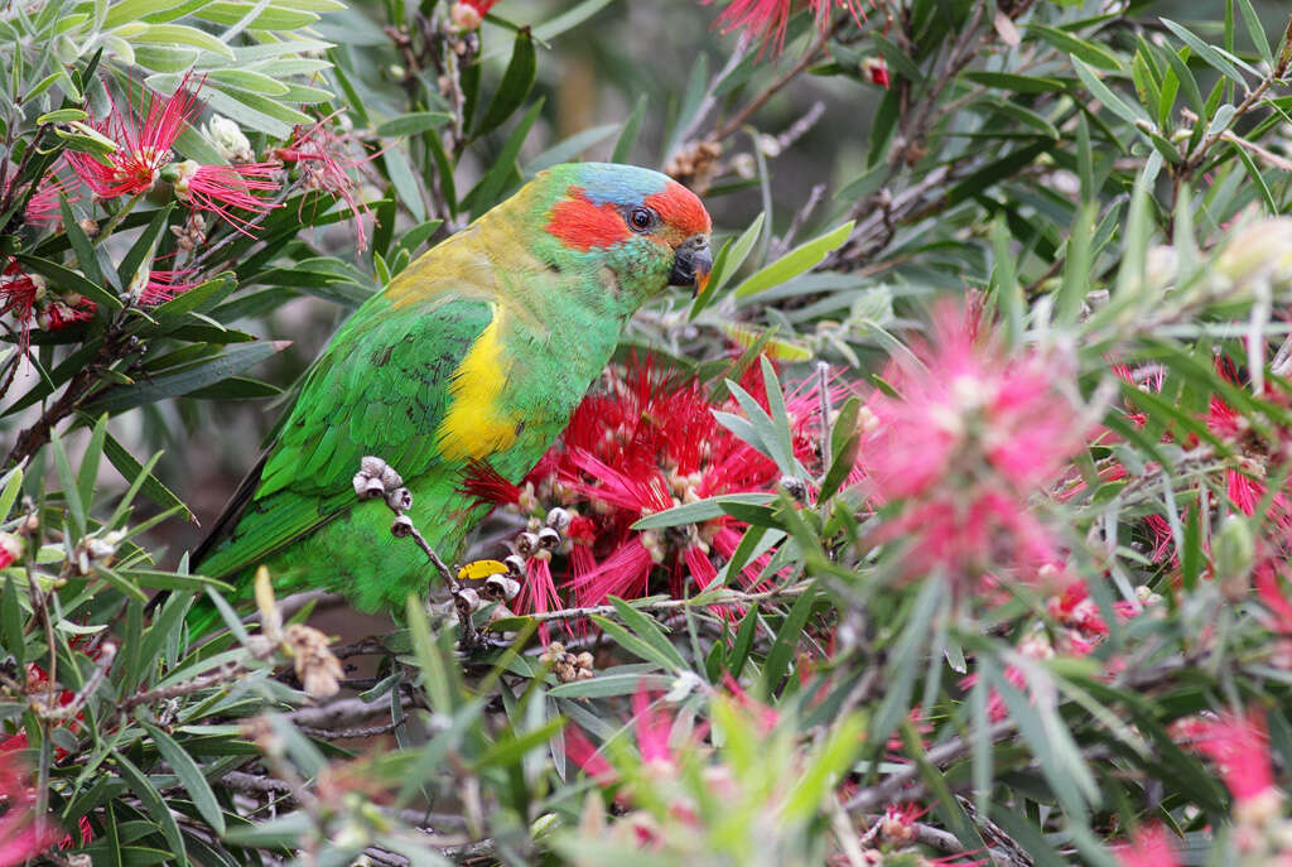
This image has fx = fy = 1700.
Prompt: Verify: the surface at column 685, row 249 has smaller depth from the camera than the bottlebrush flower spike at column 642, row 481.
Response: No

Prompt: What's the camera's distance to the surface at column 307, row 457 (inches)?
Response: 23.1 in

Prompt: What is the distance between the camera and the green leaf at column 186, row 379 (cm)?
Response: 53.4 cm

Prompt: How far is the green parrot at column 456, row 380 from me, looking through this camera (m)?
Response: 0.573 m

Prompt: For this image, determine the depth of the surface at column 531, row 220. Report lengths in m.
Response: 0.616 m

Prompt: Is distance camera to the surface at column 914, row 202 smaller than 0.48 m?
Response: No

